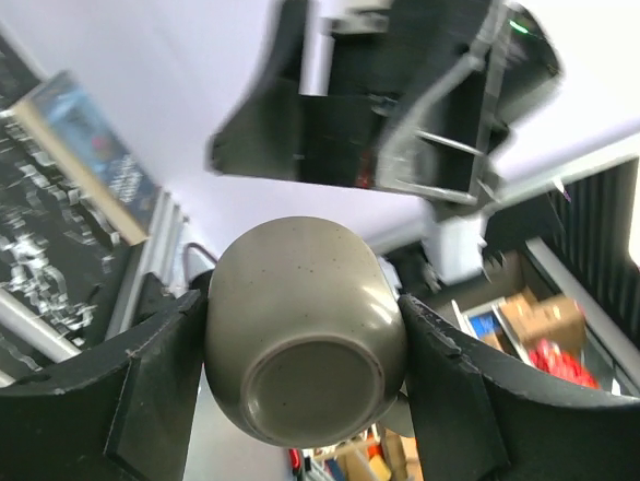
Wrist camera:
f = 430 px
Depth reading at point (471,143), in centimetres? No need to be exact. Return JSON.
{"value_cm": 20}
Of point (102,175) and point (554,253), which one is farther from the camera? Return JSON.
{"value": "point (554,253)"}
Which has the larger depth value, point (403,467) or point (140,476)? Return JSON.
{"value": "point (403,467)"}
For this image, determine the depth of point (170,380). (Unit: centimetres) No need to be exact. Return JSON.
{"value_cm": 10}
